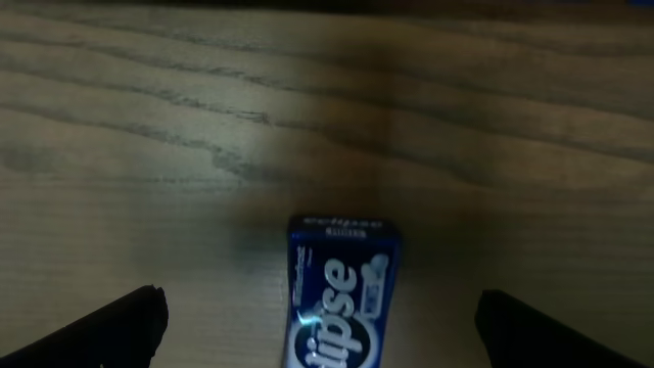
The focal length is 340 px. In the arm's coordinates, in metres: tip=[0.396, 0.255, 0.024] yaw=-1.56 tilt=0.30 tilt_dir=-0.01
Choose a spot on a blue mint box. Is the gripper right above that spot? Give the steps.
Blue mint box: at (343, 249)
Going straight down, the gripper lands at: (326, 275)
Error right in the image ~ 0.005 m
Error up in the image ~ 0.008 m
Image right, in the arm's axes = (cos(yaw), sin(yaw)) = (cos(-1.56), sin(-1.56)) = (0.011, -1.000)
Image up, in the arm's axes = (-sin(yaw), cos(yaw)) = (1.000, 0.011)
Move = error right * image right + error up * image up = 0.005 * (0.011, -1.000) + 0.008 * (1.000, 0.011) = (0.008, -0.005) m
Goal = tip + move = (0.396, 0.255) + (0.008, -0.005) = (0.404, 0.250) m
Length of the move = sqrt(0.008**2 + (-0.005)**2) = 0.009 m
Lined up (within 0.02 m)? 0.009 < 0.02, so yes
